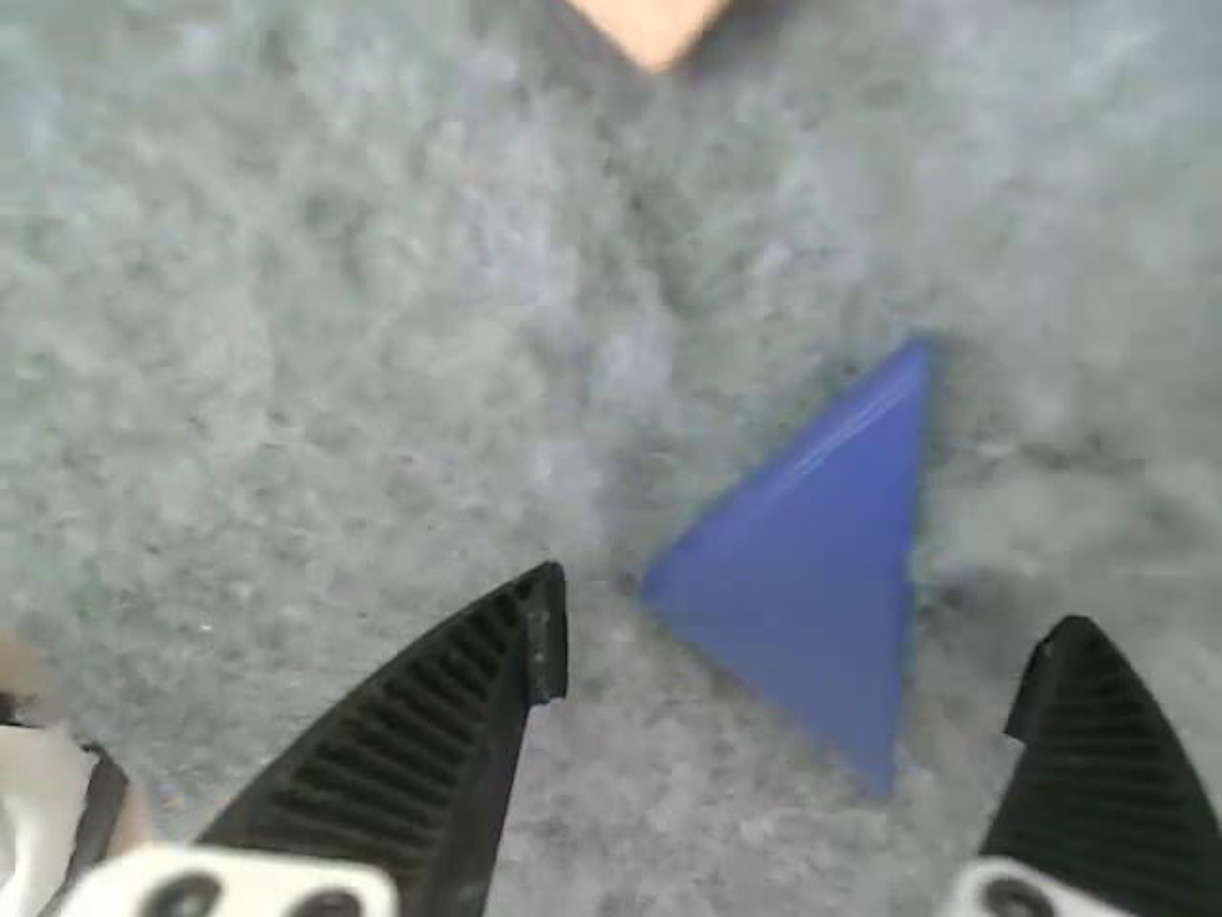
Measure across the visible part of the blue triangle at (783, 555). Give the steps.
Physical size ≈ 3.2 cm
Edge pixels: (674, 546), (906, 567)
Size in the image = √((906 - 674)² + (567 - 546)²) = 233 px
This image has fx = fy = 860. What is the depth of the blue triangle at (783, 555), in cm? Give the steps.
Depth = focal length × physical size / size in the image = 860 × 3.2 / 233 = 11.8 cm
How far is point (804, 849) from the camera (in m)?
0.152
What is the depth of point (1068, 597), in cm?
12.2
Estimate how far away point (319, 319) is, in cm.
12.1
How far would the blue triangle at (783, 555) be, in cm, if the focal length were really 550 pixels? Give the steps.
Depth = focal length × physical size / size in the image = 550 × 3.2 / 233 = 7.6 cm
